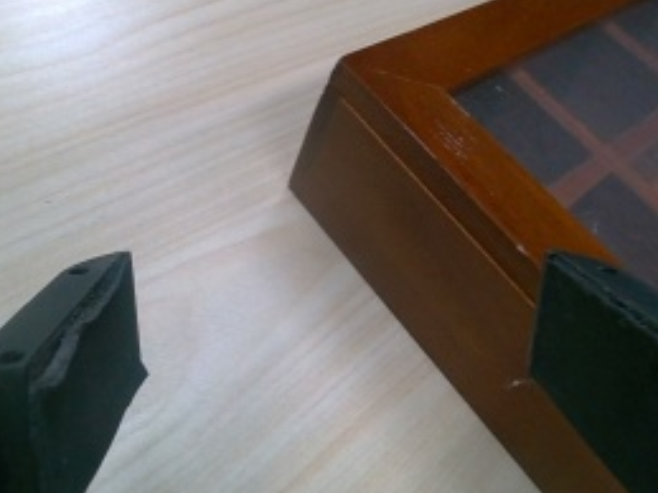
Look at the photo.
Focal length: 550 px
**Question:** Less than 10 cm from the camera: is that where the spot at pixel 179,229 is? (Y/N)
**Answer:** N

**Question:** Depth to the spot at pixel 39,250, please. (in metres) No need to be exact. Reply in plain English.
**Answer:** Seen from the camera, the spot at pixel 39,250 lies at a depth of 0.16 m.

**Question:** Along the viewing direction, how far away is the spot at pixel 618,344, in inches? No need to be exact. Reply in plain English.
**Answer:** The depth of the spot at pixel 618,344 is 3 in.

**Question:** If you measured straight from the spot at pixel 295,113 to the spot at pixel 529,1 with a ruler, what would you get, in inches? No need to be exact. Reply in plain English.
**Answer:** Measured point to point, the spot at pixel 295,113 and the spot at pixel 529,1 are 4 in apart.

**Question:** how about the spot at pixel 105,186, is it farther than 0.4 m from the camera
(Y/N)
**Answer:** N

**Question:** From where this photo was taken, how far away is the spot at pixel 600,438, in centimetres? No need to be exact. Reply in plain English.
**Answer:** From the lens, the spot at pixel 600,438 is about 8 cm away.

